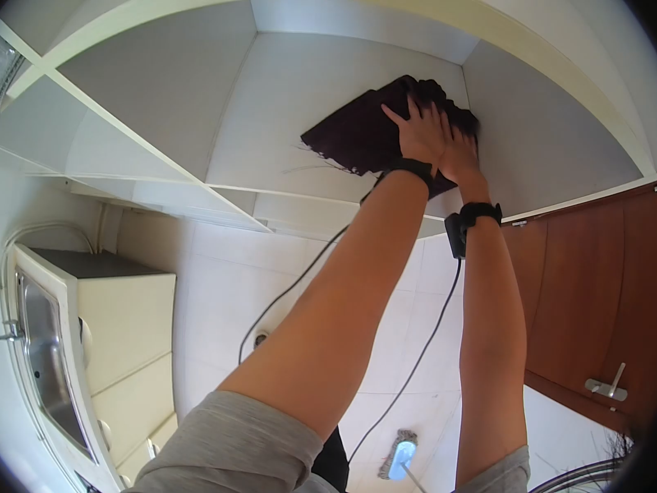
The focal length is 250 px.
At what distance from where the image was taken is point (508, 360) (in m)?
0.183

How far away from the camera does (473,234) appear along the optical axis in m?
0.292

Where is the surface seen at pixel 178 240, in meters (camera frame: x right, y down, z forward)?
(-0.725, -0.021, 1.075)

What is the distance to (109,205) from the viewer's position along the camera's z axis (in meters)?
0.926

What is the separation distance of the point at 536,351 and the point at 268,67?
1.347 meters

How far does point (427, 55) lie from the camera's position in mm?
392

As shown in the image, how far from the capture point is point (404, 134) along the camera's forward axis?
0.352 metres

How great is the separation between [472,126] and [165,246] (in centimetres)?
130.2

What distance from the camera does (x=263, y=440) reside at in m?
0.107

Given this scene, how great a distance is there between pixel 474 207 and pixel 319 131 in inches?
10.46

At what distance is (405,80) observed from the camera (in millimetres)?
379

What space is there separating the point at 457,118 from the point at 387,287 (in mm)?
390

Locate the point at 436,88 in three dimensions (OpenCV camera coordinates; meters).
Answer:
(0.212, -0.298, 0.384)

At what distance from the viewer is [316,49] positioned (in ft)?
1.257

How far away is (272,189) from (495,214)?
1.086 feet

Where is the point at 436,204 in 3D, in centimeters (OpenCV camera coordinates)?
(18.2, -6.9, 39.4)

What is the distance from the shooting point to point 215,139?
38.2 cm
